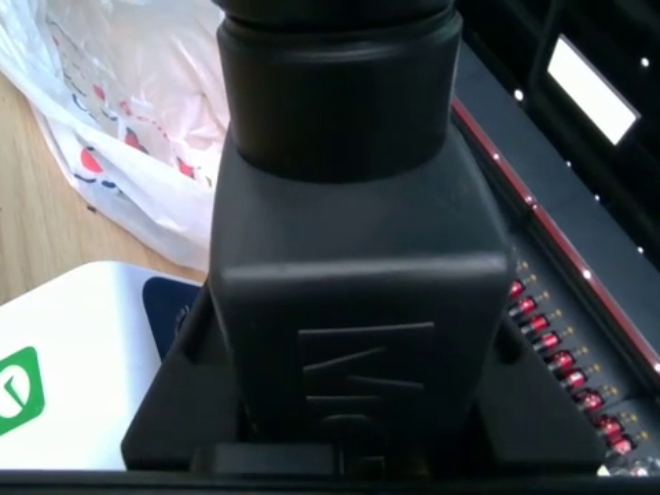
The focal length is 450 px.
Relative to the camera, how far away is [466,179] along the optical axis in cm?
6.3

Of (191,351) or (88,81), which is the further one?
(88,81)

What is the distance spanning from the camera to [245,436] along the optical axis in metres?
0.07

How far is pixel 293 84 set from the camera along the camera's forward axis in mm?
55

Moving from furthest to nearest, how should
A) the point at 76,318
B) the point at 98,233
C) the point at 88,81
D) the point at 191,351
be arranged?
the point at 88,81 > the point at 98,233 > the point at 76,318 > the point at 191,351

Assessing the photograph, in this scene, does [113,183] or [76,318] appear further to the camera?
[113,183]

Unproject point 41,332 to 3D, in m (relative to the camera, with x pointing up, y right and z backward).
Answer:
(-0.020, -0.068, -0.101)

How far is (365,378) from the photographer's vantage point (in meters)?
0.06

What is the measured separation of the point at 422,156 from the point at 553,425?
46 millimetres

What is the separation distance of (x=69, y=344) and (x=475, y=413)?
86 millimetres

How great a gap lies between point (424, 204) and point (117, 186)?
209 millimetres

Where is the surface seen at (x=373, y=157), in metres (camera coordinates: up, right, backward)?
(0.012, 0.006, -0.060)

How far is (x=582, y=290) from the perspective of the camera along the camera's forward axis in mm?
2136

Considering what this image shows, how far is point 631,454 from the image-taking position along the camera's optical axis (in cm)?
183.8

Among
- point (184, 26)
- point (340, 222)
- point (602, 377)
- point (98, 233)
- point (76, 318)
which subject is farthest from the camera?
point (602, 377)

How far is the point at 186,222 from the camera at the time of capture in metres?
0.24

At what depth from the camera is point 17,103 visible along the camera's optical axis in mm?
216

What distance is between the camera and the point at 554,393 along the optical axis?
0.08 meters

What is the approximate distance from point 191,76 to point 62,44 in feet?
0.51

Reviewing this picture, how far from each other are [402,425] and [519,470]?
0.02m

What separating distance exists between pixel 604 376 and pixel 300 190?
2.32 m

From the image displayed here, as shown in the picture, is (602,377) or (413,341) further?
(602,377)

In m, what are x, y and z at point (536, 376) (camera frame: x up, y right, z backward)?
(-0.022, 0.035, -0.080)
